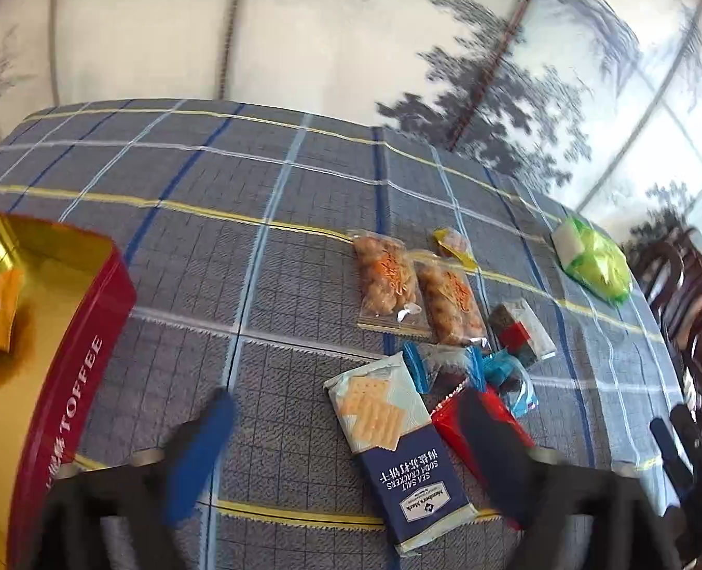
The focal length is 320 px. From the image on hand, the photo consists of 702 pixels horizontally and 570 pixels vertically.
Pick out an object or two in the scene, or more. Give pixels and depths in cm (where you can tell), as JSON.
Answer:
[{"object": "sea salt soda cracker pack", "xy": [396, 450], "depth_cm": 16.3}, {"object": "small yellow packet", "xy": [453, 246], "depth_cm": 28.2}, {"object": "red packet", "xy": [450, 423]}, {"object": "red toffee tin", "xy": [74, 367]}]

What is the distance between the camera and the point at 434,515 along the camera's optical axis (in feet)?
0.467

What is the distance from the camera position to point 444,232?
0.302 metres

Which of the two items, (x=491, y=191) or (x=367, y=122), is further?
(x=367, y=122)

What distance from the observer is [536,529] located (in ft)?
0.136

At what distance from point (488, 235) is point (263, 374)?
30.5 centimetres

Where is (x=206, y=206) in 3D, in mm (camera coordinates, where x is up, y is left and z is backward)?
(73, 130, -264)

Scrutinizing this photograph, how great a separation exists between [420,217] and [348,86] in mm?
381

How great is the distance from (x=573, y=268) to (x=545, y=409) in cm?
23.3

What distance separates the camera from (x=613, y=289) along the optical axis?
1.152 ft

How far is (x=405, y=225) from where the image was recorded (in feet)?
1.056

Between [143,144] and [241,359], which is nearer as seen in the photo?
[241,359]

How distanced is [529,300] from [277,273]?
0.839ft

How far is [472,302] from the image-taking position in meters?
0.256

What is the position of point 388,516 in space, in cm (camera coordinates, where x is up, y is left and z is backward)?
(-12.6, -2.1, -14.0)

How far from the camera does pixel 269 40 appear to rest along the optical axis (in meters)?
0.458

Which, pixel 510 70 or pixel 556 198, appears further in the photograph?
pixel 556 198

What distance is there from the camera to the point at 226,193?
282 millimetres
